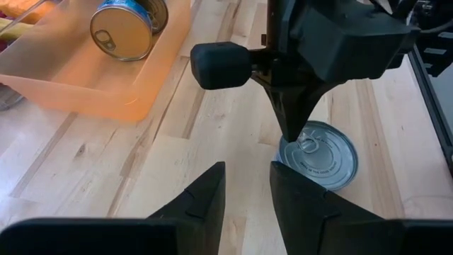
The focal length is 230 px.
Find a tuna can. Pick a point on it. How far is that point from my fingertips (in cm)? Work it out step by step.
Where the fingertips would meet: pixel (249, 169), depth ≈ 11.0 cm
Tuna can: pixel (120, 27), depth ≈ 33.3 cm
Forward = object depth - fingertip depth = 33.3 - 11.0 = 22.3 cm
Right of the fingertips ≈ -16.8 cm
Down from the fingertips ≈ -16.8 cm
Distance = sqrt(forward^2 + right^2 + down^2) = sqrt(22.3^2 + (-16.8)^2 + (-16.8)^2) = 32.6 cm
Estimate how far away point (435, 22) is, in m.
0.51
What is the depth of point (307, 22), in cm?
15.5
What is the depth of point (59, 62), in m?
0.36
